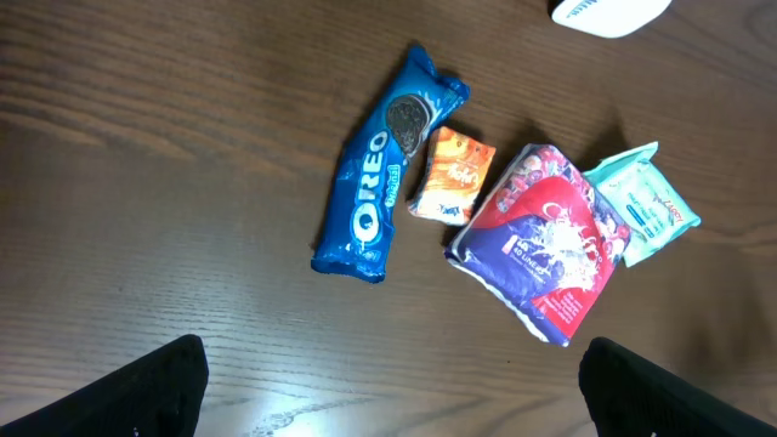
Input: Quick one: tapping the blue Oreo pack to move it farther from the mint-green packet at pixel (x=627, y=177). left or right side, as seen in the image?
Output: Right
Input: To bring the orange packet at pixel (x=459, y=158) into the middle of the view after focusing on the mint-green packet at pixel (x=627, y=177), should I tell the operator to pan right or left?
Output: Left
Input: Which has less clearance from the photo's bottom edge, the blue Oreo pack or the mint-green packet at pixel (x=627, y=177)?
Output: The mint-green packet
